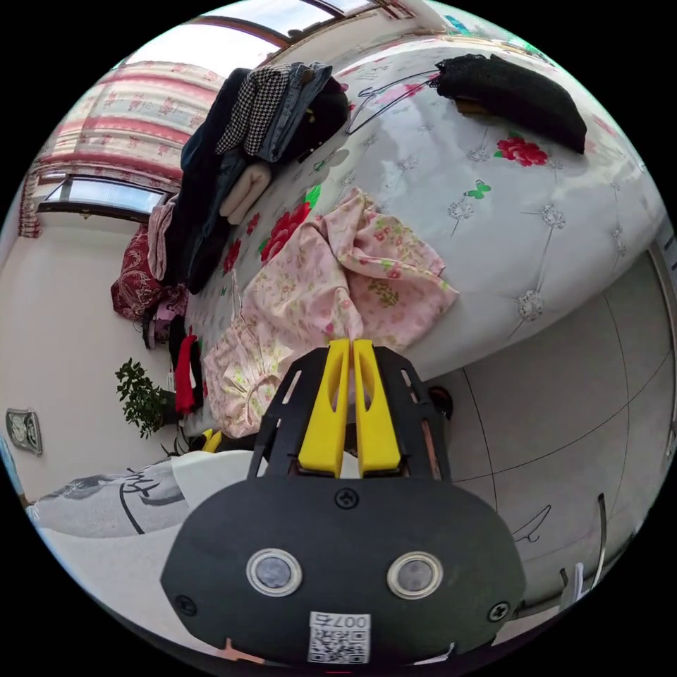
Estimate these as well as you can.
less depth (the spot at pixel x=460, y=214 vs the spot at pixel x=167, y=327)	the spot at pixel x=460, y=214
distance from camera to the spot at pixel x=173, y=338	39in
d(the spot at pixel x=177, y=323, the spot at pixel x=332, y=188)	51in
the spot at pixel x=177, y=323 vs the spot at pixel x=371, y=191 nearer	the spot at pixel x=371, y=191
